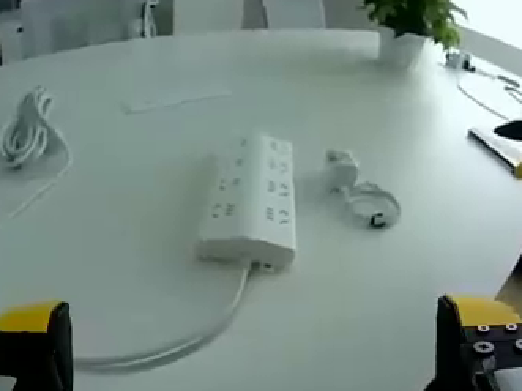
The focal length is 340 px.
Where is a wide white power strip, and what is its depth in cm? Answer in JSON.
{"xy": [248, 227], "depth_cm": 30.1}
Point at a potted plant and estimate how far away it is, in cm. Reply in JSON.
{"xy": [412, 8], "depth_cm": 81.9}
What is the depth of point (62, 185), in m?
0.38
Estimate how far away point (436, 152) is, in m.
0.52
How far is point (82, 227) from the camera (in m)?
0.32
